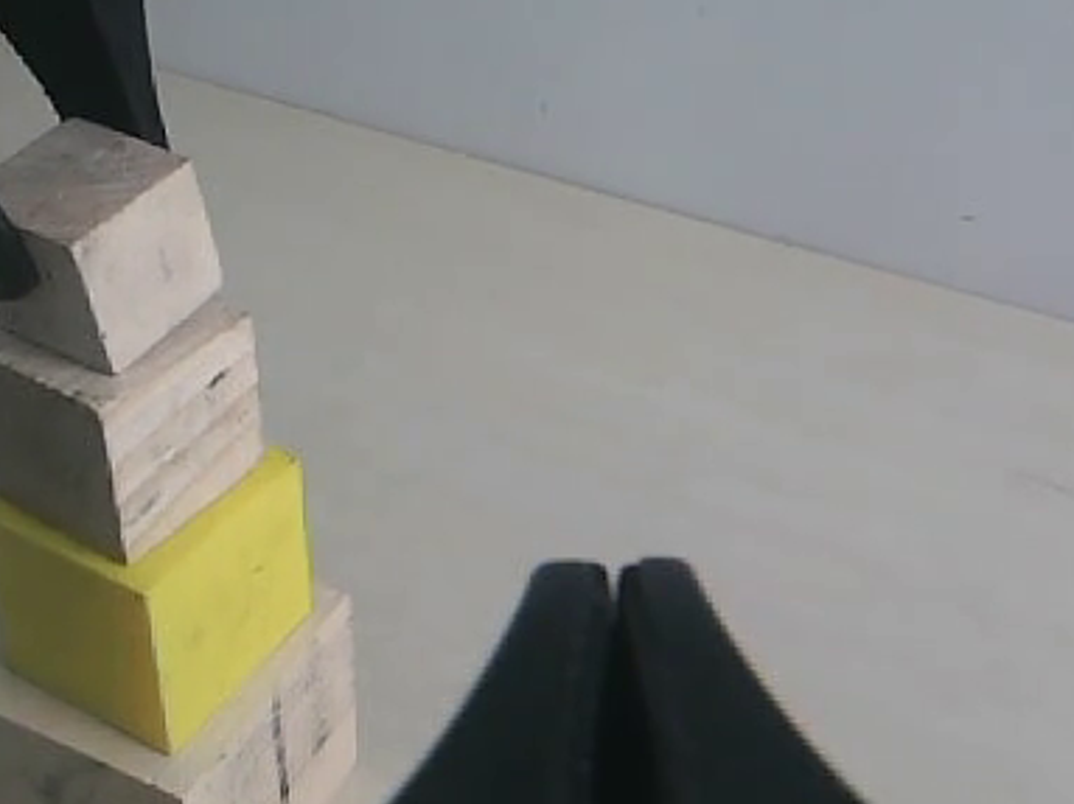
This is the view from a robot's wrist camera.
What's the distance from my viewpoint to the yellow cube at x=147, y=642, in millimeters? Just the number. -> 345
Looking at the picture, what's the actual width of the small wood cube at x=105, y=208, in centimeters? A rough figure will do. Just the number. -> 4
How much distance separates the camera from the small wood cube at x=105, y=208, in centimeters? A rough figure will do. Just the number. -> 31
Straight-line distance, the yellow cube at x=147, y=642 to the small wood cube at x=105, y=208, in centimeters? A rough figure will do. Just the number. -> 11
